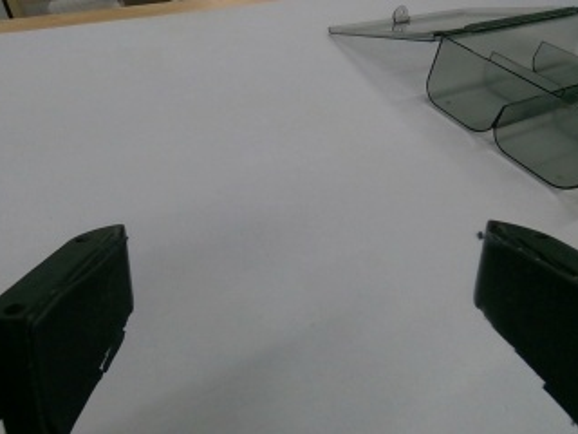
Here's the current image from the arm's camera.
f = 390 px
**Quick one: depth of pixel (228, 69)? Roughly is fine.**
Somewhere near 0.30 metres.

**Quick one: depth of pixel (271, 407)? Roughly is fine.**
Somewhere near 0.13 metres.

**Quick one: depth of pixel (284, 179)? Roughly is fine.**
Somewhere near 0.22 metres.

**Quick one: depth of pixel (372, 270)? Roughly is fine.**
Somewhere near 0.18 metres.

**Quick one: depth of pixel (248, 94)? Roughly is fine.**
Somewhere near 0.27 metres.

**Quick one: depth of pixel (277, 118)? Roughly is fine.**
Somewhere near 0.26 metres.

**Less than 0.09 metres between the lens and pixel (376, 183)? True or false?**
false

**Distance, pixel (271, 407) to pixel (376, 183)? Roughly is fine.**
My estimate is 0.13 metres.

